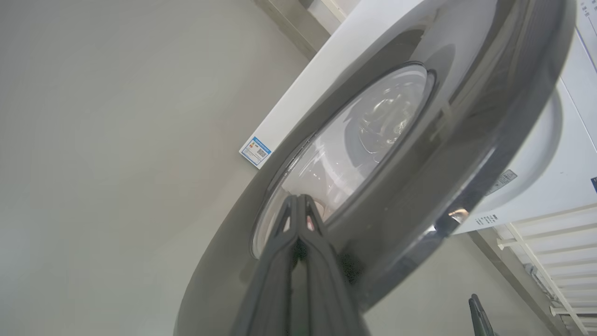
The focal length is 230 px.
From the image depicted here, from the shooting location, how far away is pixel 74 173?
49.5cm

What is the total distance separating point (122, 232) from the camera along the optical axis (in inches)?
19.46

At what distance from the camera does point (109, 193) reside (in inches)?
20.23

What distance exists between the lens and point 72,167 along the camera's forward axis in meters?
0.498

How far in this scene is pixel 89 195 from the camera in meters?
0.495

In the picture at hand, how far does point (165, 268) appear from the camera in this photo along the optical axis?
487 millimetres

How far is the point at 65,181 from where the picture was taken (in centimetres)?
48.1

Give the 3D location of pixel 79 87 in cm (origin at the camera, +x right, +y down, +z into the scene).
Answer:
(-52.9, -17.8, 52.3)

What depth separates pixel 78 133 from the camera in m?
0.520

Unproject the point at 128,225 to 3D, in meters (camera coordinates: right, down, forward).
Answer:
(-0.382, 0.144, 0.501)

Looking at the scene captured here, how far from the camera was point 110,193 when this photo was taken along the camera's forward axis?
1.691 feet
